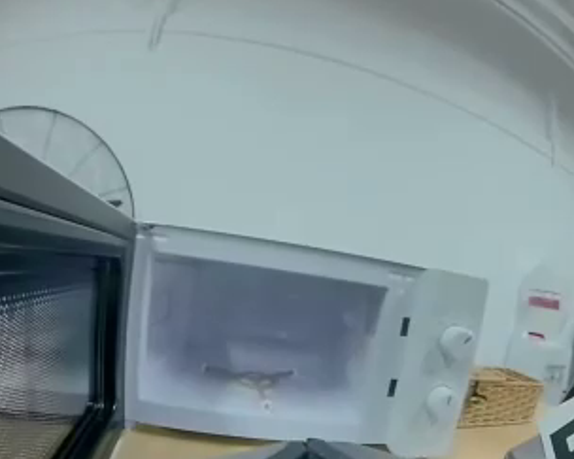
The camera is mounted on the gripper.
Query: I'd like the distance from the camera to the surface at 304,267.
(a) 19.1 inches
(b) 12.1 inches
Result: b
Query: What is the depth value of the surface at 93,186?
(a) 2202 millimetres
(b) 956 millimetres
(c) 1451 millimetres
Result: b
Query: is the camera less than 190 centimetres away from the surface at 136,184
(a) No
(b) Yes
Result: b
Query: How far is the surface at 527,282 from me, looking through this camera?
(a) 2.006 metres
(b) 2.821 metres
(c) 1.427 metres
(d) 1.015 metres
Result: c
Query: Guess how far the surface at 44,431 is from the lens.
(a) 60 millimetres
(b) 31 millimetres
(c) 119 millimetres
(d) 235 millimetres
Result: c
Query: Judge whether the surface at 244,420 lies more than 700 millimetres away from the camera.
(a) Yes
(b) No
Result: b
